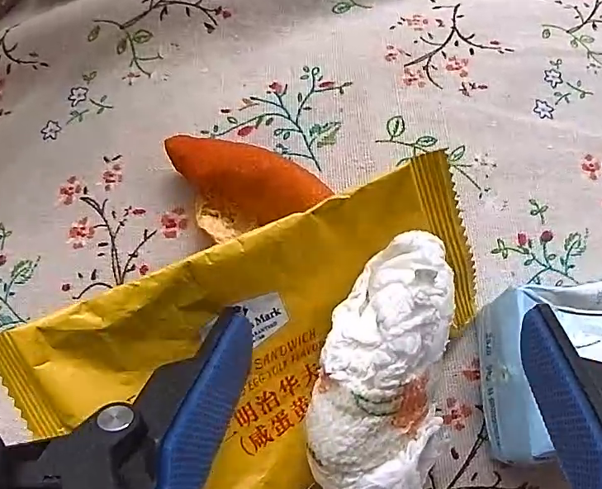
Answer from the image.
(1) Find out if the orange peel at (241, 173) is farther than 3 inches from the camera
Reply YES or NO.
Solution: YES.
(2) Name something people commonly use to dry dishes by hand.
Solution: A tea towel
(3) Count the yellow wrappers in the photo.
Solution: One
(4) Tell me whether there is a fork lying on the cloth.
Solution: No
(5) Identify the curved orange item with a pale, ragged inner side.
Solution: It is a piece of orange peel.
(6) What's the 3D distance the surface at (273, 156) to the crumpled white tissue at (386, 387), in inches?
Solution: 3.2 inches.
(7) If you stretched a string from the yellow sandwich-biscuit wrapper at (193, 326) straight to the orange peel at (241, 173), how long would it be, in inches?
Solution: 2.3 inches.
